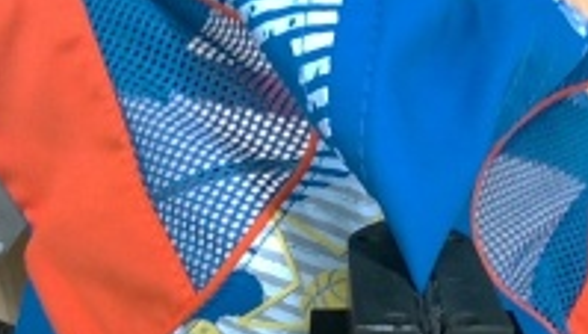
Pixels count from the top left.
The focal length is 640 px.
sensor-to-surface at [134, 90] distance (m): 0.145
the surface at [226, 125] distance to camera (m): 0.137
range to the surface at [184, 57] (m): 0.142
